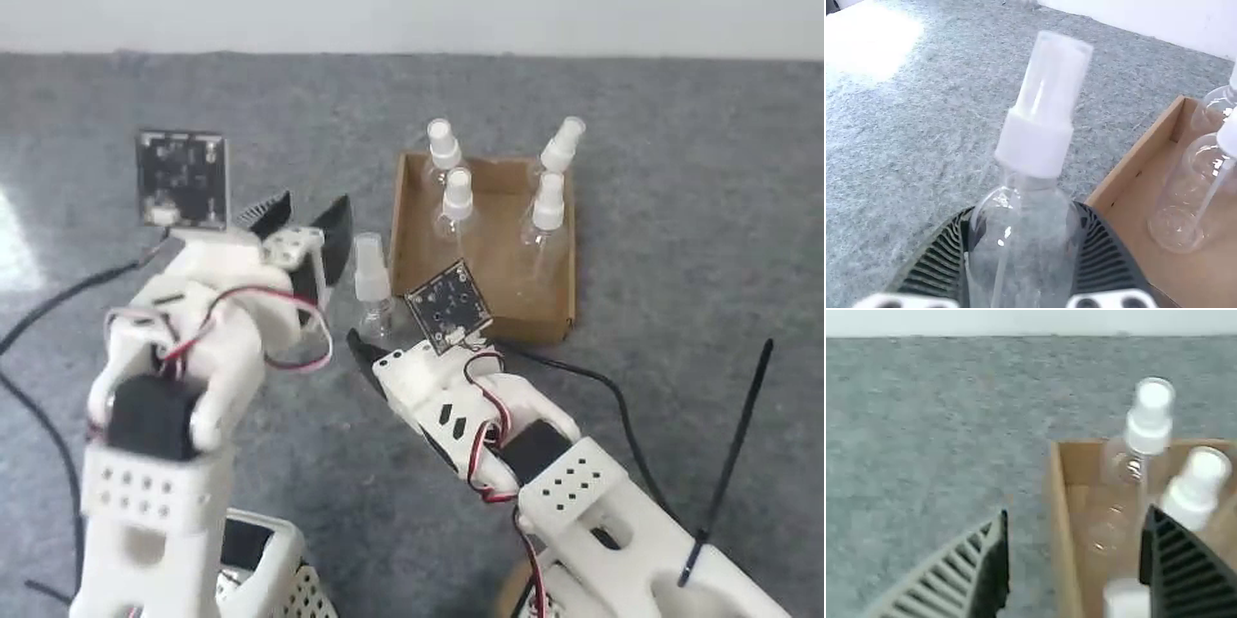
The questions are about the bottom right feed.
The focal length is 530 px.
<question>Report the depth value at the point at (933, 578). A rough figure will do.</question>
<answer>10 centimeters</answer>
<question>Can you tell me which is farther away, the point at (866, 540) or the point at (1051, 323)?</question>
<answer>The point at (1051, 323)</answer>
<question>At what distance from the camera does the point at (1132, 346) appear? A rough figure will do.</question>
<answer>55 centimeters</answer>
<question>Distance from the point at (975, 314) to the point at (1063, 428)? A rough figure will do.</question>
<answer>19 centimeters</answer>
<question>I want to know how far the point at (975, 314) is from the camera. A rough figure will do.</question>
<answer>58 centimeters</answer>
<question>does the camera sit more than 90 centimeters from the point at (1063, 428)</question>
<answer>No</answer>
